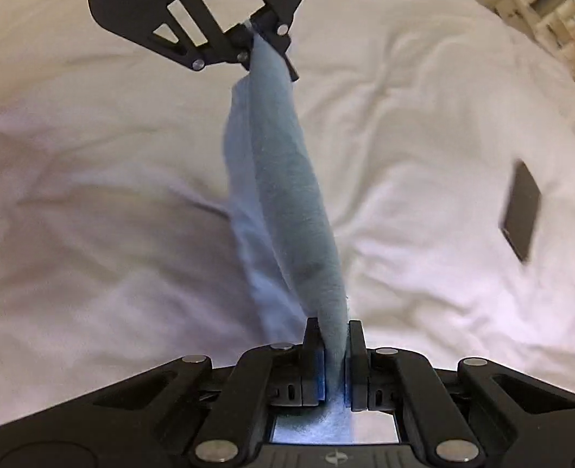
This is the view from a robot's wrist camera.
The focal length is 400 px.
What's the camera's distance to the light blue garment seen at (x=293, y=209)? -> Looking through the camera, the light blue garment seen at (x=293, y=209) is about 13.9 cm away.
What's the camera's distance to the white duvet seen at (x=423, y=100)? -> Looking through the camera, the white duvet seen at (x=423, y=100) is about 55.6 cm away.
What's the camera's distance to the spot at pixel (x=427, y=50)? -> Looking through the camera, the spot at pixel (x=427, y=50) is about 61.7 cm away.
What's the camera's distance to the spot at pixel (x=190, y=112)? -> Looking through the camera, the spot at pixel (x=190, y=112) is about 40.0 cm away.
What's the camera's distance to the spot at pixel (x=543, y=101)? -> Looking through the camera, the spot at pixel (x=543, y=101) is about 68.3 cm away.
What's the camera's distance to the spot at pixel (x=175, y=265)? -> Looking through the camera, the spot at pixel (x=175, y=265) is about 32.9 cm away.
